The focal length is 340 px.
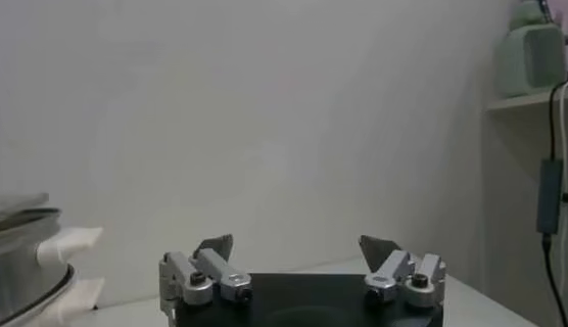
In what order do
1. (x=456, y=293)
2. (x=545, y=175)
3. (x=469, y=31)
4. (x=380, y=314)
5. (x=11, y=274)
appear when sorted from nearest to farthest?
(x=380, y=314) < (x=11, y=274) < (x=456, y=293) < (x=545, y=175) < (x=469, y=31)

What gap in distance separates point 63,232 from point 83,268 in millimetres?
350

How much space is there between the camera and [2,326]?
9.84 inches

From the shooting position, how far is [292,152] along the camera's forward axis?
67.8 cm

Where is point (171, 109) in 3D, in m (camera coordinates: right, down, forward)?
(-0.215, -0.102, 0.634)

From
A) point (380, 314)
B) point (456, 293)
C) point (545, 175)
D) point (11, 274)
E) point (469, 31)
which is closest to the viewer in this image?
point (380, 314)

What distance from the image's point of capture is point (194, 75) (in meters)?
0.638

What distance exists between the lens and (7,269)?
261 millimetres

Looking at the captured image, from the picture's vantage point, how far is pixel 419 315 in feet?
0.443

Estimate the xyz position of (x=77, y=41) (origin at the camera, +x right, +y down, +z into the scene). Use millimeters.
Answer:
(-378, -223, 603)

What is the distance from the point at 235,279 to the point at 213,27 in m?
0.592

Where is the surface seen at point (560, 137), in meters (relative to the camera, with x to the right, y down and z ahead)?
(0.530, -0.050, 0.640)

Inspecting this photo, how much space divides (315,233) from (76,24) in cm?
60.4

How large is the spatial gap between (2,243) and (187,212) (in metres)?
0.391

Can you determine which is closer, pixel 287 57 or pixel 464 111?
pixel 287 57

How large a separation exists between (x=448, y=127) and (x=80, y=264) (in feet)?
2.631

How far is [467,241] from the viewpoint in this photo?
30.08 inches

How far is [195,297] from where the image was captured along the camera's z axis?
5.52 inches

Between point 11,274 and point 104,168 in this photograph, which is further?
point 104,168

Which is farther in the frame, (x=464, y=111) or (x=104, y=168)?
(x=464, y=111)

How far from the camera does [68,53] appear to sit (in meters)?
0.602

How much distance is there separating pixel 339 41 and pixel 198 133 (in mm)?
340

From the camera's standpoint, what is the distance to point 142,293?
2.100ft
